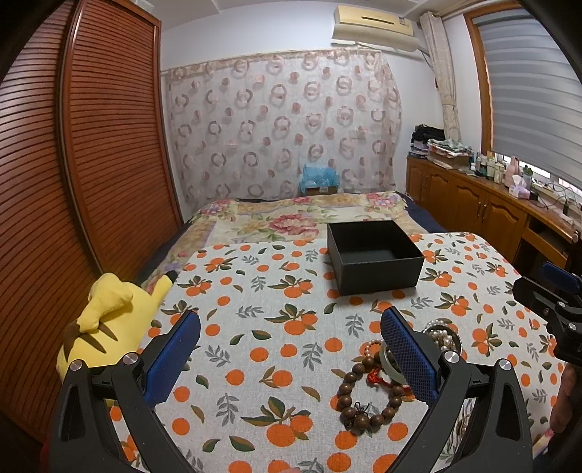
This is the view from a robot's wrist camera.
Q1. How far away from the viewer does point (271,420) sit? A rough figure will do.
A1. Somewhere near 17cm.

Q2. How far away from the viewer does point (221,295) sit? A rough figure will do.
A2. Somewhere near 33cm.

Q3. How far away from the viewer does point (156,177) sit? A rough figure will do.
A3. Somewhere near 102cm.

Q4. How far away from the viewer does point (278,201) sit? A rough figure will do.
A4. Somewhere near 150cm.

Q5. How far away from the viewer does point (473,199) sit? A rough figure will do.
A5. Somewhere near 117cm.

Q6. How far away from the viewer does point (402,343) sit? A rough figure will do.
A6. Somewhere near 8cm.

